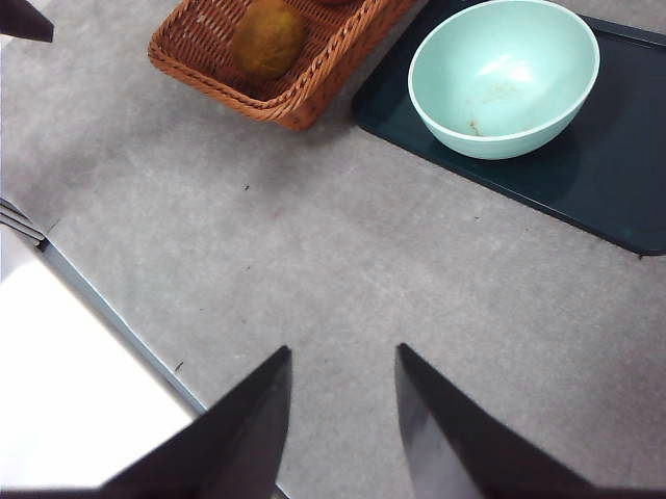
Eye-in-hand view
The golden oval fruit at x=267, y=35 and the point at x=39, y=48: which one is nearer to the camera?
the golden oval fruit at x=267, y=35
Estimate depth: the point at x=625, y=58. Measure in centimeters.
35.1cm
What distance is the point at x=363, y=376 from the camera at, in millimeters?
316mm
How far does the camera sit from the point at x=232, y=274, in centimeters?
38.1cm
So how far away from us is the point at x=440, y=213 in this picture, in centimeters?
34.8cm
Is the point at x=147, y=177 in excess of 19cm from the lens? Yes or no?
yes
